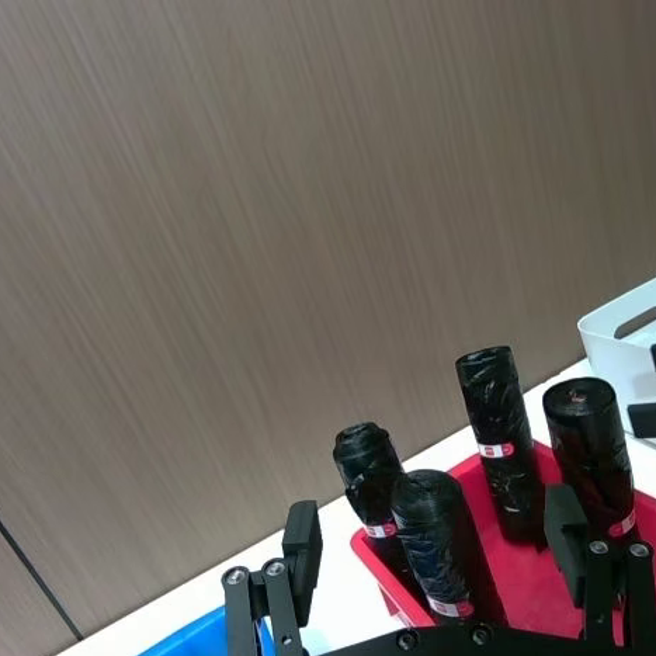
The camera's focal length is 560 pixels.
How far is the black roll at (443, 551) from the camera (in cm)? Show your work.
Actual size: about 4.0 cm
Edges: (409, 564), (478, 540)
Size in the image = sqrt((478 - 409)^2 + (564 - 540)^2) = 73 px
Distance from the camera = focal length * actual size / size in the image = 560 * 4.0 / 73 = 30.7 cm
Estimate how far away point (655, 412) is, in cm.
29.4
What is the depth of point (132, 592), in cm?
52.4
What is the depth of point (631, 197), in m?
0.722
